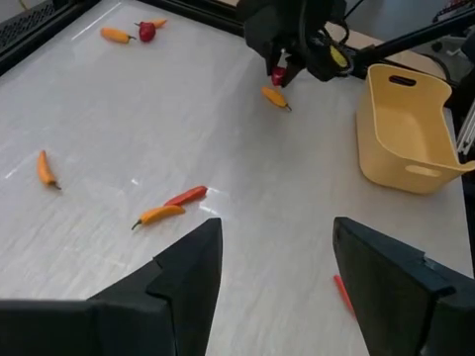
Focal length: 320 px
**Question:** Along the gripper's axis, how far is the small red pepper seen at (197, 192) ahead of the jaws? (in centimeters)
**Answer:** 27.6 cm forward.

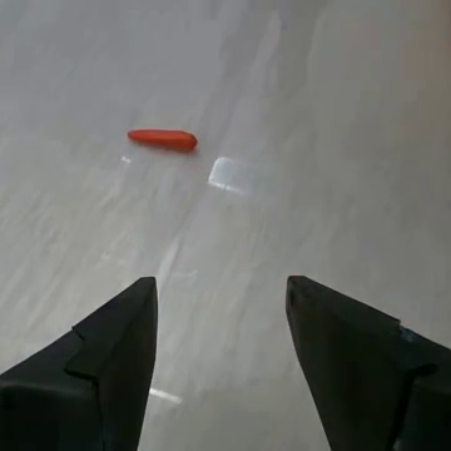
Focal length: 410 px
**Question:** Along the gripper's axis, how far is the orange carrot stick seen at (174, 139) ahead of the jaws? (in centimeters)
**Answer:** 22.2 cm forward.

